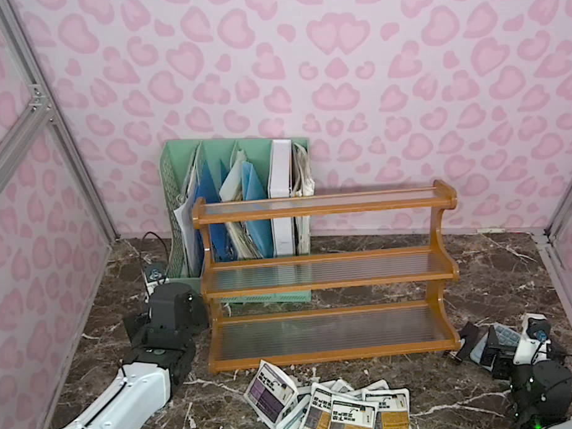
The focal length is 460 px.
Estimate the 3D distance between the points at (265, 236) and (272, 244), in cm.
3.5
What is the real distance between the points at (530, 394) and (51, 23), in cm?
106.6
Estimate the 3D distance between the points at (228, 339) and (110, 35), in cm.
65.7
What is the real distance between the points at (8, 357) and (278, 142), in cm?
70.1
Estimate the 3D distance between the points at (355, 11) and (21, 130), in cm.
66.3
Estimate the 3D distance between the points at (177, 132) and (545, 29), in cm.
78.3
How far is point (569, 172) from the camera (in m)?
1.14
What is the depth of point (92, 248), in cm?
121.0
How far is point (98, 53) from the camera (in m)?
0.91
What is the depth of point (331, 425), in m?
0.85
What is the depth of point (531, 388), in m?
0.72
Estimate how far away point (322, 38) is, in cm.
90.4
